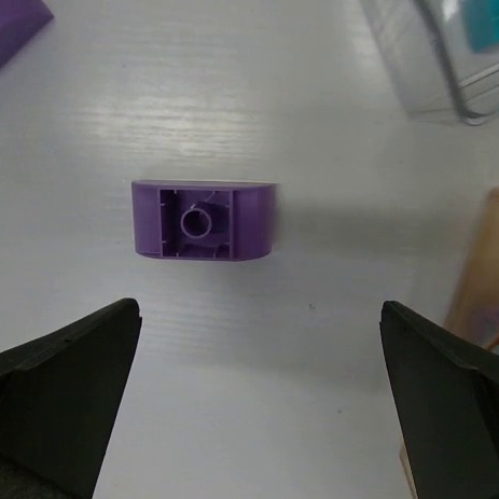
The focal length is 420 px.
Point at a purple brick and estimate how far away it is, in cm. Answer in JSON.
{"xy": [184, 220], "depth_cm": 17.4}
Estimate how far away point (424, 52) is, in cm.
17.7
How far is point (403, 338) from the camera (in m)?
0.124
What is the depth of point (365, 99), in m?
0.183
